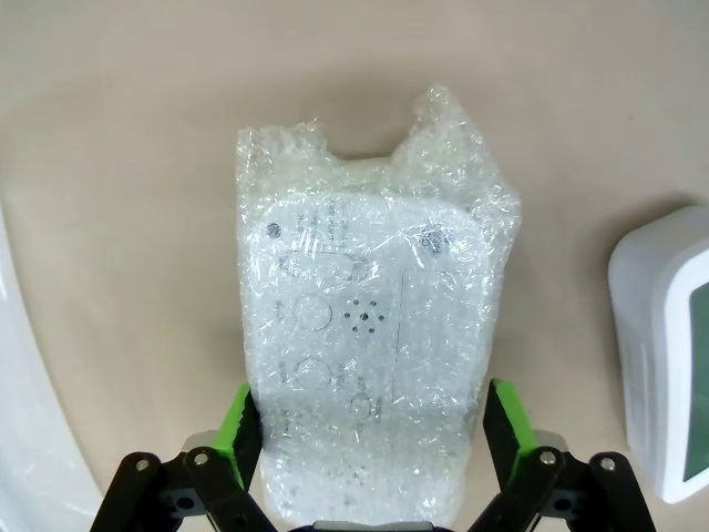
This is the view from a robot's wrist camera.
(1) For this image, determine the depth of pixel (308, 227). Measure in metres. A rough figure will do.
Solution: Maybe 0.11 metres.
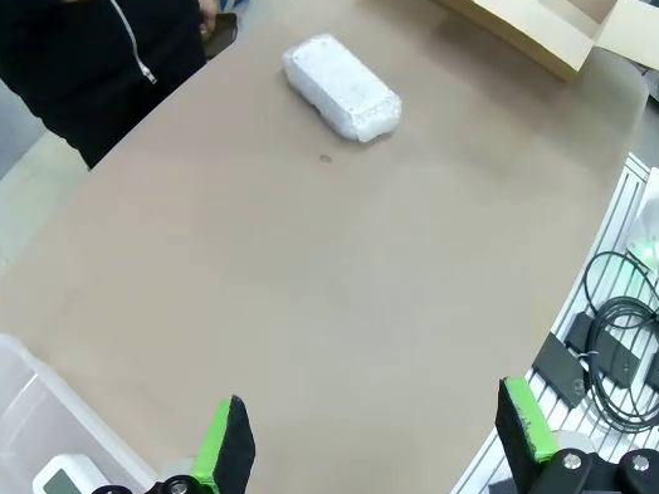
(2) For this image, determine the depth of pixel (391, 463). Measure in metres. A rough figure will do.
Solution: Maybe 0.45 metres.
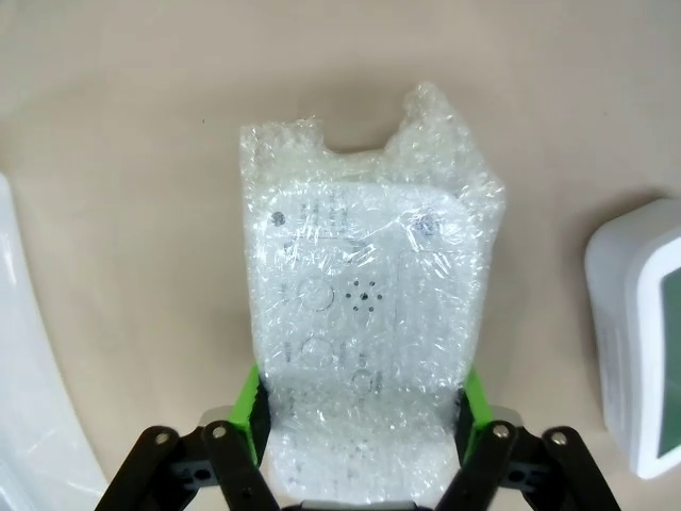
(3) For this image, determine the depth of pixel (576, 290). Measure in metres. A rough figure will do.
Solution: Maybe 0.16 metres.
